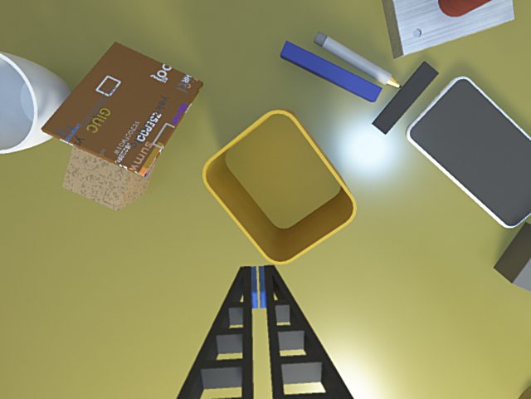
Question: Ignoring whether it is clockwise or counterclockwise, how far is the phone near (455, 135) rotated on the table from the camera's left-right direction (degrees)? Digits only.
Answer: 40

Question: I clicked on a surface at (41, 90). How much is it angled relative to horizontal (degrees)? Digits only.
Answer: 87

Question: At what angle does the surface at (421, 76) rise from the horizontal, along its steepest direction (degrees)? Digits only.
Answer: 0

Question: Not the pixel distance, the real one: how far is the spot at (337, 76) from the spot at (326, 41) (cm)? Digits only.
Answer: 4

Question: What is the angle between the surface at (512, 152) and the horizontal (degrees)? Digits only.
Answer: 0

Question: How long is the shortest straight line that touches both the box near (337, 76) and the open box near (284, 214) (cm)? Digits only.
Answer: 4

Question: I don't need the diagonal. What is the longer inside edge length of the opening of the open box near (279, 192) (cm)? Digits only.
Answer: 11

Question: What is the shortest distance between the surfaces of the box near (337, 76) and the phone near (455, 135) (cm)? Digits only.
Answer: 5

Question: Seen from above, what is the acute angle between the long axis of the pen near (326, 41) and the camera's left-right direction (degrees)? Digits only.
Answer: 29

